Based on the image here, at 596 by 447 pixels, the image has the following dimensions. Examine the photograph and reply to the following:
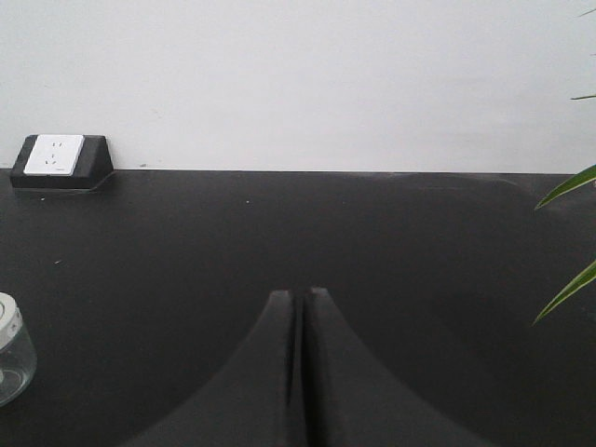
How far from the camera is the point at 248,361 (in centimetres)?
8.5

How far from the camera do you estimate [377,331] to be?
49.7 centimetres

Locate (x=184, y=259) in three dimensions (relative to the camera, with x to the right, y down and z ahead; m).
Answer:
(-0.153, 0.070, 0.622)

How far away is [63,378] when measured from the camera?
1.465 feet

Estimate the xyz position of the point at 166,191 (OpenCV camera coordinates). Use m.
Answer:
(-0.230, -0.029, 0.803)

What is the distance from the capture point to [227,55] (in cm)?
78.1

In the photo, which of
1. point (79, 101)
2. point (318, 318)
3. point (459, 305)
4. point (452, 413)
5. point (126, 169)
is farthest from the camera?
point (126, 169)

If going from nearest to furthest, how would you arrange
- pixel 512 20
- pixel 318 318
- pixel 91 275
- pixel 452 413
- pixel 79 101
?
pixel 318 318 < pixel 452 413 < pixel 91 275 < pixel 512 20 < pixel 79 101

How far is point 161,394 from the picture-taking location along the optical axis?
429mm

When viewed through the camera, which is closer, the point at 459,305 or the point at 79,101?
the point at 459,305

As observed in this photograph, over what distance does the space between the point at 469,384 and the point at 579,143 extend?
596 mm

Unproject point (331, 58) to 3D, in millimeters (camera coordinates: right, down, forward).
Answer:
(55, -251, 773)

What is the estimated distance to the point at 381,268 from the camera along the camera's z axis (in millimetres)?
598

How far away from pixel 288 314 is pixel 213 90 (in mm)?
761

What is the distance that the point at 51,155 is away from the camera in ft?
2.73

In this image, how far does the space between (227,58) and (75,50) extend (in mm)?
261

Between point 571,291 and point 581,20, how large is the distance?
50.3 centimetres

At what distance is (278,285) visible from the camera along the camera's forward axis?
567 mm

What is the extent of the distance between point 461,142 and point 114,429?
70.3 centimetres

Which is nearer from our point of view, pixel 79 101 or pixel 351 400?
pixel 351 400

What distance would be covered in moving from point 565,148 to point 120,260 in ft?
2.54

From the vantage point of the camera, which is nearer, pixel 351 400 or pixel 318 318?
pixel 351 400

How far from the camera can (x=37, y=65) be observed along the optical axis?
2.662 ft
